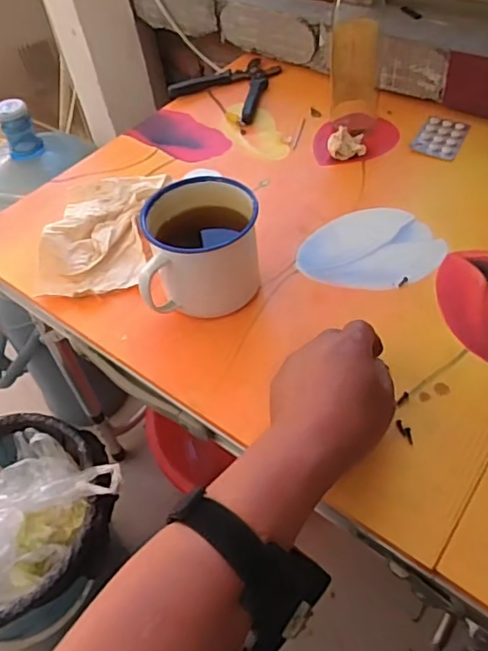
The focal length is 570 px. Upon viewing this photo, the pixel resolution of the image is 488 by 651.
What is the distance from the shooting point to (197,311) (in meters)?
0.545

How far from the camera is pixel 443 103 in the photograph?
0.739 metres

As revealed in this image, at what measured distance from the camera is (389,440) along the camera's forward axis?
0.453 meters

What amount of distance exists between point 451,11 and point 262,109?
28.2 centimetres

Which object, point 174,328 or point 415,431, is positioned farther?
point 174,328

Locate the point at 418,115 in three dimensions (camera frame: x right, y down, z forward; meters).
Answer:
(0.236, -0.284, 0.744)

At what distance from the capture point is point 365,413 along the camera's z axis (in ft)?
1.235

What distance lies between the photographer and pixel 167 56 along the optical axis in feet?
3.626

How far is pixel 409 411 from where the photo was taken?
0.468 meters

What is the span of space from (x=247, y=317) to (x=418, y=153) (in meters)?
0.345

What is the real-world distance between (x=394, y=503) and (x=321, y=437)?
0.355 feet

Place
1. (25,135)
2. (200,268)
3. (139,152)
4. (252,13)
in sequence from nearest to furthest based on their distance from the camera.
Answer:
1. (200,268)
2. (139,152)
3. (252,13)
4. (25,135)

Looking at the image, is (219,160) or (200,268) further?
(219,160)

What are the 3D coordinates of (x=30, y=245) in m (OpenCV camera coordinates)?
(-0.236, -0.089, 0.630)

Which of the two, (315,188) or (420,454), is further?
(315,188)

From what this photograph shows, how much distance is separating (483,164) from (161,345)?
430mm

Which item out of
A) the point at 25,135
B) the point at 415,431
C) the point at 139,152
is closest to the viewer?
the point at 415,431

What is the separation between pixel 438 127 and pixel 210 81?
0.345 meters

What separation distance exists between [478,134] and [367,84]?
0.509ft

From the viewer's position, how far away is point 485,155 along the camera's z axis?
661mm

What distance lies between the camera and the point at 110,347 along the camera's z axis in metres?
0.549

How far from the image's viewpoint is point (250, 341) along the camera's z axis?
542mm

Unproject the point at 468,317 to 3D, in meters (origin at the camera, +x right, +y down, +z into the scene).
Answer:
(0.208, -0.007, 0.525)
